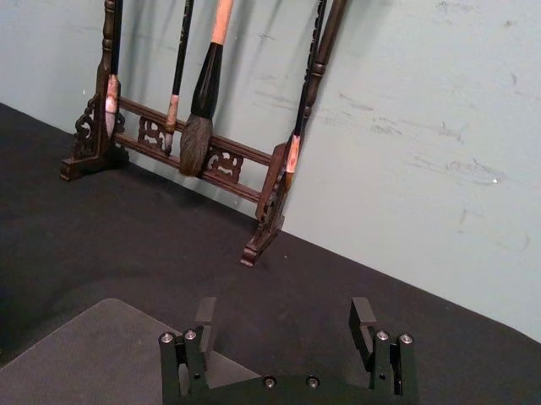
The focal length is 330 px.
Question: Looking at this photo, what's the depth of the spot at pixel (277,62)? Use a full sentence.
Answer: Measured from the camera, the spot at pixel (277,62) is 14.6 in away.

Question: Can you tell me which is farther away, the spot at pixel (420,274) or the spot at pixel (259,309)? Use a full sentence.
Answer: Comparing the spot at pixel (259,309) and the spot at pixel (420,274), the more distant object is the spot at pixel (420,274).

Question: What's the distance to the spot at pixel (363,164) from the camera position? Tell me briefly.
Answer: The spot at pixel (363,164) sits 14.5 in from the camera.

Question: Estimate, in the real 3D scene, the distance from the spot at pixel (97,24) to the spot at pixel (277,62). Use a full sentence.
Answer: The segment joining the spot at pixel (97,24) and the spot at pixel (277,62) has a length of 10.9 in.

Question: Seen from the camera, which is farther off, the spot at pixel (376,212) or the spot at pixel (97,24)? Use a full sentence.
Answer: Given the spot at pixel (376,212) and the spot at pixel (97,24), the farther one from the lens is the spot at pixel (97,24).

